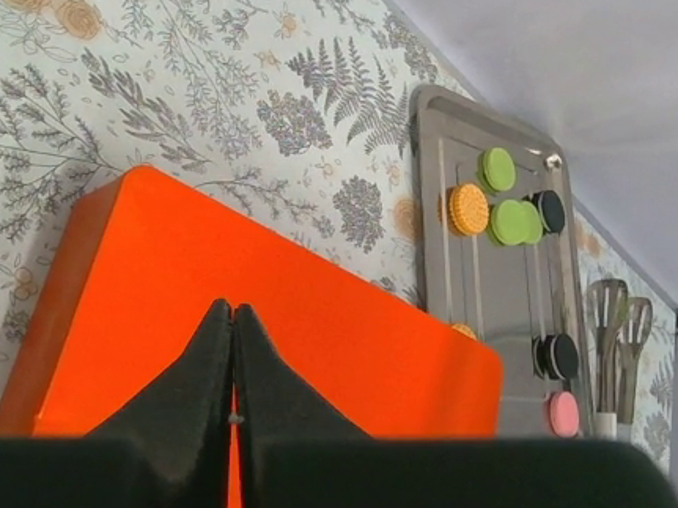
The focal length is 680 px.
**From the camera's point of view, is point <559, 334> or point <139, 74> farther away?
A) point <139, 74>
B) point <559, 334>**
B) point <559, 334>

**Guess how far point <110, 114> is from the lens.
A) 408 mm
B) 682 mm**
A) 408 mm

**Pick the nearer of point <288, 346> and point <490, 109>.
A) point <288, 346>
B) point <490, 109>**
A) point <288, 346>

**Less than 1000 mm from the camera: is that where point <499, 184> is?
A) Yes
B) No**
A) Yes

